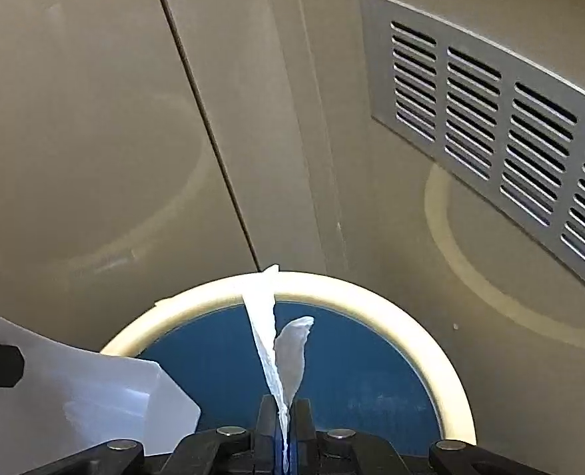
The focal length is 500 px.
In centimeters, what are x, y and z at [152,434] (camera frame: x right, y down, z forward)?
(-5.3, 7.2, 17.0)

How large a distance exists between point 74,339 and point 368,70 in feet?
1.060

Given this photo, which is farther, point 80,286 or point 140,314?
point 140,314

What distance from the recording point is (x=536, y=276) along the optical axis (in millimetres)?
223

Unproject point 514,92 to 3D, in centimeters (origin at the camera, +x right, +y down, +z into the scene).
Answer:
(8.7, -5.9, 17.9)

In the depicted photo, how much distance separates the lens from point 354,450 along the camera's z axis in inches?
3.53

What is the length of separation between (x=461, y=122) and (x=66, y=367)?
0.665 feet

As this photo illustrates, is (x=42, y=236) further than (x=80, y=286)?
No

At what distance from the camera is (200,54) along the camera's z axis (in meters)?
0.323

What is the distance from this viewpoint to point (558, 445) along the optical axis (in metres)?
0.265

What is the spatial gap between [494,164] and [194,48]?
0.691 ft

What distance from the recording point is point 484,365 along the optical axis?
1.031ft

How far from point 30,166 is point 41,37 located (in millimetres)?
88

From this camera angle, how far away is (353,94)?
29.5 centimetres

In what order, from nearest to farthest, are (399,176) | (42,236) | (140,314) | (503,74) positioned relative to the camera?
(503,74) → (399,176) → (42,236) → (140,314)

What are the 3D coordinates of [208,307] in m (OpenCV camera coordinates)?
(-0.064, 0.053, 0.376)

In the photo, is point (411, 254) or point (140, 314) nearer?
point (411, 254)

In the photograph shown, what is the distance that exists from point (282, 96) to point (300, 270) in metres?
0.198

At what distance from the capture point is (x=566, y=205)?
0.182 m

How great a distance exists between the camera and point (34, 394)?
175 mm

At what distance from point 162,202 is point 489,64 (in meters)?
0.267

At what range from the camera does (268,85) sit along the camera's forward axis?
36.6 centimetres

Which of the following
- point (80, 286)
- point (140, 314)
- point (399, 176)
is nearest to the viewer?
point (399, 176)
